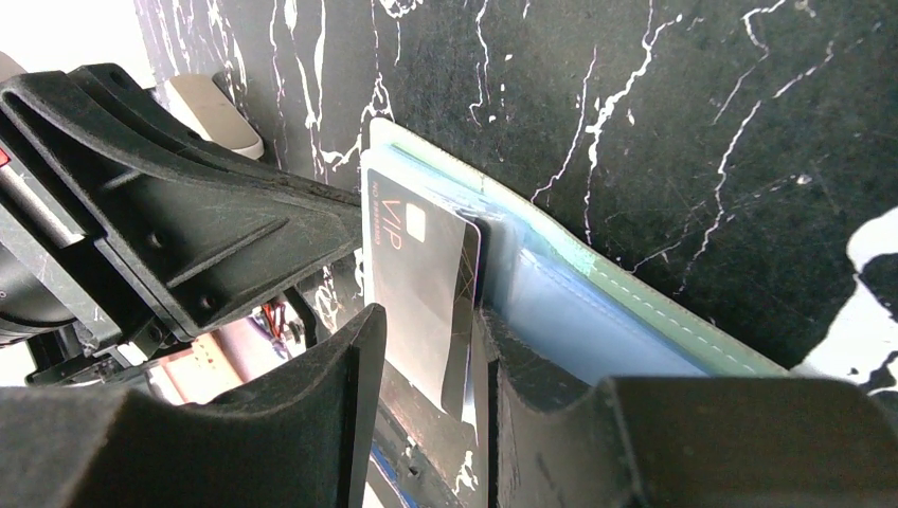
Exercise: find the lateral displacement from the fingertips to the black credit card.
Left: 1 millimeter.

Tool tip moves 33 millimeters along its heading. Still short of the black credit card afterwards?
No.

